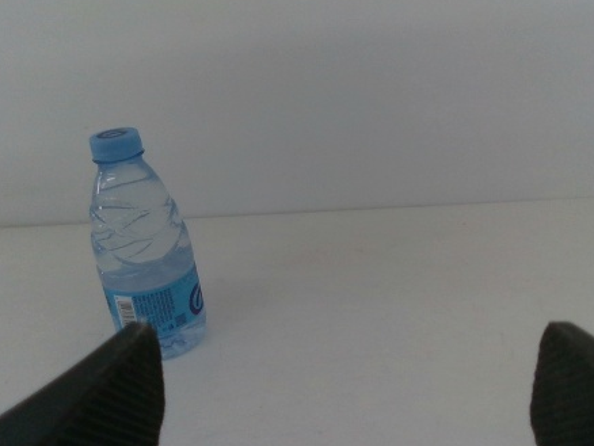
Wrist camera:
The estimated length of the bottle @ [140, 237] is 16 cm.
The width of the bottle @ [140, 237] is 6 cm.
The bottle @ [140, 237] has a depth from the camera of 40 cm.
